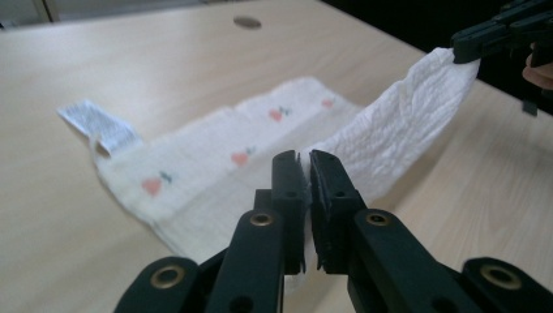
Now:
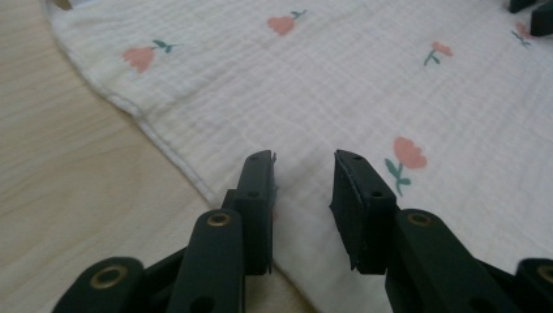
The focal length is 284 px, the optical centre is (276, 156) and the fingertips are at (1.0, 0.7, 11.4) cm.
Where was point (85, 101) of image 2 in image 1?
[118, 218]
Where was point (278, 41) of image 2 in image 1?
[238, 170]
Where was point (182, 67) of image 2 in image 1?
[178, 192]
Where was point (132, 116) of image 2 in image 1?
[150, 226]
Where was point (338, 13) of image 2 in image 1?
[276, 148]
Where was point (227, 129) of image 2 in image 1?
[207, 231]
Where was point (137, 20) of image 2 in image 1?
[150, 162]
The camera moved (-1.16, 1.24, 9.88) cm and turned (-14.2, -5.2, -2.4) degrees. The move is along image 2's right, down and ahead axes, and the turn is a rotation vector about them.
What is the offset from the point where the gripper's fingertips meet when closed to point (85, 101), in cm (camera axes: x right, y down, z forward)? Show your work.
In image 1: (118, 218)
Lens distortion: small
With the camera's turn undone = (118, 218) rotated by (14.2, 5.2, 2.4) degrees = (152, 140)
Shift in x = 152 - 85 = 67 px
Pixels from centre = 152 - 276 = -124 px
Depth = (focal length * move right - pixels from centre * move ahead) / shift = (284 * (-1.16) - (-124) * 9.88) / 67 = (-329.44 - (-1225.12)) / 67 = 895.68 / 67 = 13.4 cm
Right of the camera = (x - centre x) * depth / focal length = (85 - 276) * 13.4 / 284 = -9.0 cm
Down from the camera = (y - centre y) * depth / focal length = (101 - 156) * 13.4 / 284 = -2.6 cm
From the fingertips = (right, down, depth) - fingertips = (-9.0, -2.6, 13.4) - (1.0, 0.7, 11.4) = (-10.0, -3.3, 2.0) cm
Between the fingers? no
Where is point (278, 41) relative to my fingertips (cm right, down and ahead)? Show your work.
In image 1: (238, 170)
Lens distortion: small
With the camera's turn undone = (238, 170) rotated by (14.2, 5.2, 2.4) degrees = (265, 98)
Shift in y = 98 - 41 = 57 px
Pixels from centre = 98 - 156 = -58 px
Depth = (focal length * move down - pixels from centre * move ahead) / shift = (284 * 1.24 - (-58) * 9.88) / 57 = (352.16 - (-573.04)) / 57 = 925.2 / 57 = 16.2 cm
Right of the camera = (x - centre x) * depth / focal length = (278 - 276) * 16.2 / 284 = 0.1 cm
Down from the camera = (y - centre y) * depth / focal length = (41 - 156) * 16.2 / 284 = -6.6 cm
From the fingertips = (right, down, depth) - fingertips = (0.1, -6.6, 16.2) - (1.0, 0.7, 11.4) = (-0.9, -7.3, 4.8) cm
Between the fingers? no
